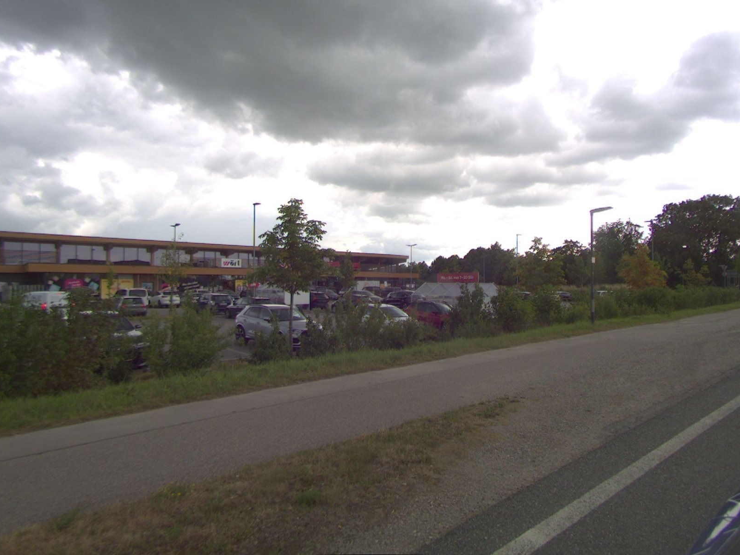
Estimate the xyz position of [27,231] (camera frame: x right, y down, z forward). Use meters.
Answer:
(-42.12, -5.41, 56.75)

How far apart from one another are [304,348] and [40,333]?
612 centimetres

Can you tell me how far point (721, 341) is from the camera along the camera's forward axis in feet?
36.5

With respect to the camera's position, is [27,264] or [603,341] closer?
[603,341]

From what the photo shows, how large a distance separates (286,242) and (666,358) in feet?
31.4

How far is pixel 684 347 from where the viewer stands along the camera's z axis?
10.3 m

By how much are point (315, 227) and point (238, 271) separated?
57.3 meters

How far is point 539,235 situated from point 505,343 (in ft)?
45.6

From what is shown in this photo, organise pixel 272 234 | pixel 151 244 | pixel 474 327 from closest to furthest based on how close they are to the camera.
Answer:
pixel 272 234
pixel 474 327
pixel 151 244

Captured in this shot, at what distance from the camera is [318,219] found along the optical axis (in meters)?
13.4

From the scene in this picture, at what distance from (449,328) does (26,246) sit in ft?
204

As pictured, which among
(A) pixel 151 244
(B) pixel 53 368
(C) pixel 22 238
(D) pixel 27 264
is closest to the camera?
(B) pixel 53 368

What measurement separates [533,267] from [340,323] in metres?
14.0

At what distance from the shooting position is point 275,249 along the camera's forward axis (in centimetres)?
1306

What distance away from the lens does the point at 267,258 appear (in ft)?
42.8

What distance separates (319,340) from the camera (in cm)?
1254

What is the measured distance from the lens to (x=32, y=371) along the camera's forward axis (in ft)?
28.9

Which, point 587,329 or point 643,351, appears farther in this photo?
point 587,329

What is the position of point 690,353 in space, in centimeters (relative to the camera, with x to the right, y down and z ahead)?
(647, 148, 922)

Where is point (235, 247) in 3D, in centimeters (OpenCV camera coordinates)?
(-2165, -474, 7413)

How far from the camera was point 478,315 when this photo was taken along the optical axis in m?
17.6

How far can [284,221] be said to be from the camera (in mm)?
13420

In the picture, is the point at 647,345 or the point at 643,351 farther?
the point at 647,345
